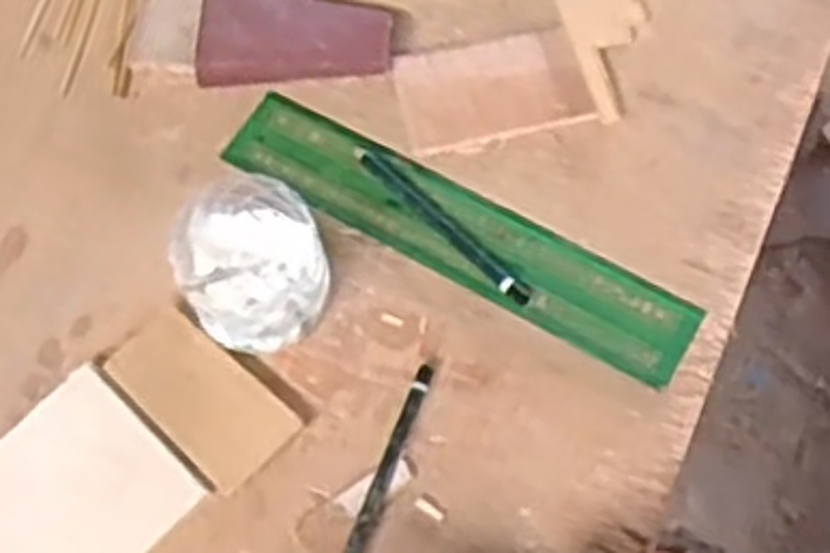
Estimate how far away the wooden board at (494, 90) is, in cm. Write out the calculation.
Edge pixels: (399, 111), (584, 76)
Actual size ≈ 9.8 cm
Apparent size = √((584 - 399)² + (111 - 76)²) = 188 px
Focal length ≈ 1260 px
Depth = focal length · actual size / apparent size = 1260 · 9.8 / 188 = 65.7 cm
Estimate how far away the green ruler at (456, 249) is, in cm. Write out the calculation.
Edge pixels: (244, 120), (685, 353)
Actual size ≈ 24.9 cm
Apparent size = √((685 - 244)² + (353 - 120)²) = 499 px
Depth = focal length · actual size / apparent size = 1260 · 24.9 / 499 = 62.9 cm
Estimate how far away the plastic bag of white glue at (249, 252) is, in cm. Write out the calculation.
Edge pixels: (249, 173), (250, 354)
Actual size ≈ 8.6 cm
Apparent size = √((250 - 249)² + (354 - 173)²) = 181 px
Depth = focal length · actual size / apparent size = 1260 · 8.6 / 181 = 59.9 cm
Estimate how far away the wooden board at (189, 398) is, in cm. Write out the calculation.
Edge pixels: (138, 331), (265, 463)
Actual size ≈ 8.5 cm
Apparent size = √((265 - 138)² + (463 - 331)²) = 183 px
Depth = focal length · actual size / apparent size = 1260 · 8.5 / 183 = 58.5 cm
